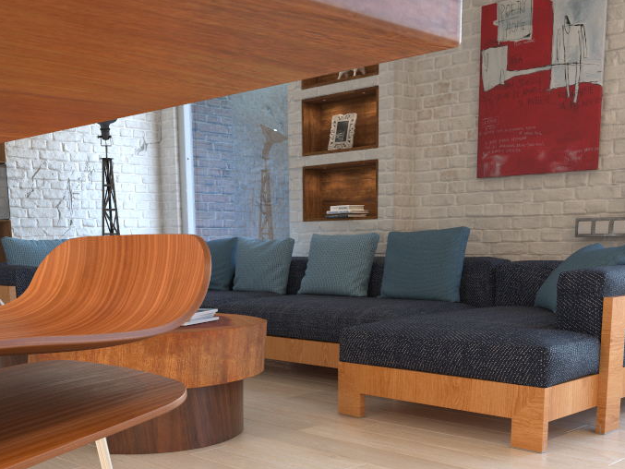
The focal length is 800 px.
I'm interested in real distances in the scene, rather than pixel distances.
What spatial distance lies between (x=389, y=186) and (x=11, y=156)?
9.79ft

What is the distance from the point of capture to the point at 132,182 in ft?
23.2

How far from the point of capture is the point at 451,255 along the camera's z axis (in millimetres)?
4419

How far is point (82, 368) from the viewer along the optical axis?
3.09 feet

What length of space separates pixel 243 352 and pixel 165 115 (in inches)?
179

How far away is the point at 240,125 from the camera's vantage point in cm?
667

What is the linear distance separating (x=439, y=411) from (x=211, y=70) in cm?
327

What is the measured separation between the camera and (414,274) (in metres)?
4.52

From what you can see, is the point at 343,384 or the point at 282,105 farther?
the point at 282,105

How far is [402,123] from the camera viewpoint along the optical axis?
5.26 metres

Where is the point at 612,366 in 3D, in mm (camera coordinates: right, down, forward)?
(1163, 504, 3092)

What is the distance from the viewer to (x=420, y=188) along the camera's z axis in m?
5.29

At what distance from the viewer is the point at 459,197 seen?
16.7 feet

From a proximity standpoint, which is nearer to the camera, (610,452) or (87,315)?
(87,315)

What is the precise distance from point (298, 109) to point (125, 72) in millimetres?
5418

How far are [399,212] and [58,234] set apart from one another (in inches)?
114

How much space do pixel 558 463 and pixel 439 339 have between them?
691 mm

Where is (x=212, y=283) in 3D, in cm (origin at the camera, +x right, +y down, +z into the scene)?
(-71, 35, 579)

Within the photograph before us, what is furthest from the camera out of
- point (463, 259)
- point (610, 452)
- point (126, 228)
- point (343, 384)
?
point (126, 228)

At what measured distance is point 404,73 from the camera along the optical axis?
17.3 ft

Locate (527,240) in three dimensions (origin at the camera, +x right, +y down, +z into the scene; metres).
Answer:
(1.24, 0.04, 4.74)

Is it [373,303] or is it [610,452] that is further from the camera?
[373,303]

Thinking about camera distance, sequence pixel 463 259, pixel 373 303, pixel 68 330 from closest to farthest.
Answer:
pixel 68 330, pixel 373 303, pixel 463 259
